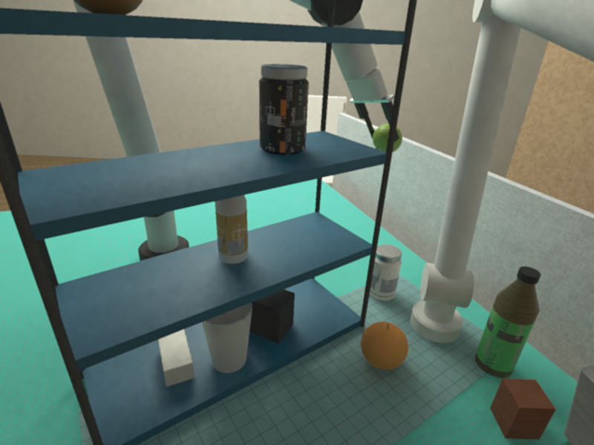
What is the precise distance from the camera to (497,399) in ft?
1.850

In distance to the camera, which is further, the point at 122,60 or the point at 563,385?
the point at 122,60

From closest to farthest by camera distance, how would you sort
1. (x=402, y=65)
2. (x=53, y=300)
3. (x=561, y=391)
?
(x=53, y=300) → (x=402, y=65) → (x=561, y=391)

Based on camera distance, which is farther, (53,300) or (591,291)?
(591,291)

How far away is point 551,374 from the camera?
0.649m

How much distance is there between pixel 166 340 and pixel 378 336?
35.5 cm

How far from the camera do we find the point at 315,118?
7.406 ft

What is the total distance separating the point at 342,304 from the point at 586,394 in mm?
617

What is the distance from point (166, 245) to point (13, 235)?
18.58 inches

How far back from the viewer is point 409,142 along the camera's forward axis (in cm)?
106.0

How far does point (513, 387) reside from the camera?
0.538 metres

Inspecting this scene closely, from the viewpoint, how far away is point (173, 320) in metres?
0.466

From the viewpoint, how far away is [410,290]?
84.6 cm

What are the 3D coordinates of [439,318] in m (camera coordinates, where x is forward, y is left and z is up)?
(0.697, -0.271, -0.183)

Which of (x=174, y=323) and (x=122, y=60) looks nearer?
(x=174, y=323)

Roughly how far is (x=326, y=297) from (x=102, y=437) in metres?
0.455

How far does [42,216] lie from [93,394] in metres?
0.351

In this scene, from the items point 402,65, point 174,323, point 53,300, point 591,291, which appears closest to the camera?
point 53,300

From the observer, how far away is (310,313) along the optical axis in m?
0.738

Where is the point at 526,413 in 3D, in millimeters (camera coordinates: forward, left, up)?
(513, -320, -267)

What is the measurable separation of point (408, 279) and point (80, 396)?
2.293 feet

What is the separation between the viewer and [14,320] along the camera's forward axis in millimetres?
714

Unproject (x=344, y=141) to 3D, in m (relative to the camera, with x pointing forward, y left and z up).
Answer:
(0.628, -0.082, 0.139)
